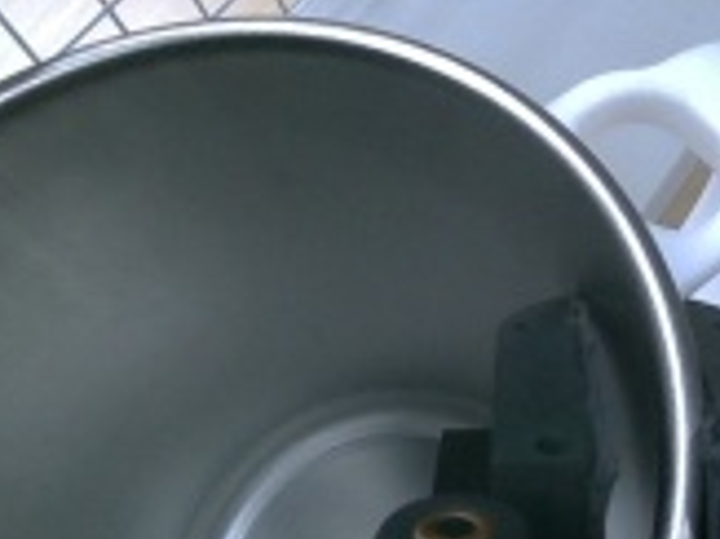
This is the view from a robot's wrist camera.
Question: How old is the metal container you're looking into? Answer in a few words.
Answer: Can't tell from the photo.

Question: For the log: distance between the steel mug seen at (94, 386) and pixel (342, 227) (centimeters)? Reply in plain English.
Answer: About 4.8 cm.

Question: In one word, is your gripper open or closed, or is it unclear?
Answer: Unclear

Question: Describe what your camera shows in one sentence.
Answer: A close view into a round metal container with a shiny rim, with dark gripper parts at the lower right, a white looped object at the upper right and a wire grid at the upper left.

